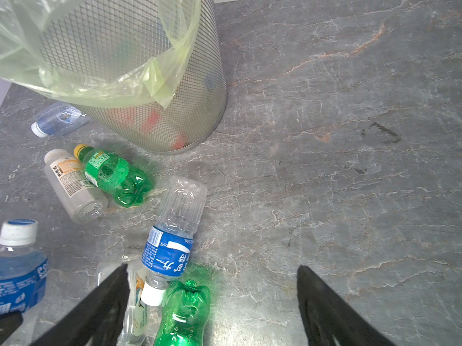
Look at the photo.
Question: Fill the blank with right or left so the sentence is correct for the camera view: 'The gripper is not to the ___ of the back green bottle at column 109, row 172.'
1. left 2. right
Answer: 1. left

Question: If I widen the canvas only on the side where the white-labelled bottle at column 83, row 198 lies relative to the gripper, do I extend the left or right edge?
1. left 2. right
Answer: 1. left

